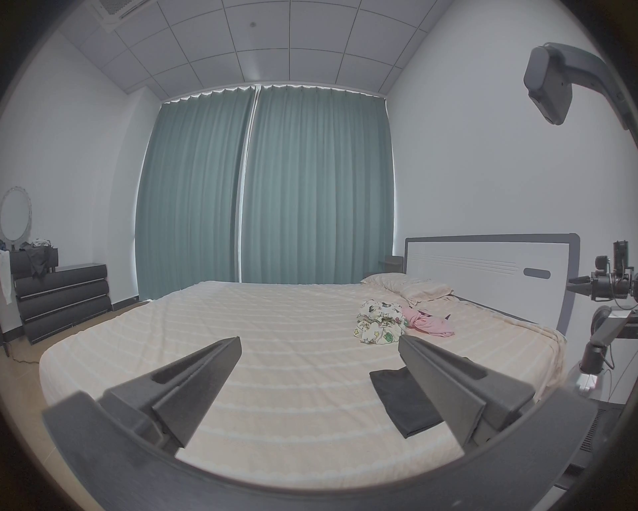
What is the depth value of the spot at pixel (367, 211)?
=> 6.4ft
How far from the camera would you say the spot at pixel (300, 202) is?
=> 6.1ft
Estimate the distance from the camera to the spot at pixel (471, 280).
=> 2.9ft
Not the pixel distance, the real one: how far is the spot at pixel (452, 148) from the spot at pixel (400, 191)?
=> 2.7ft
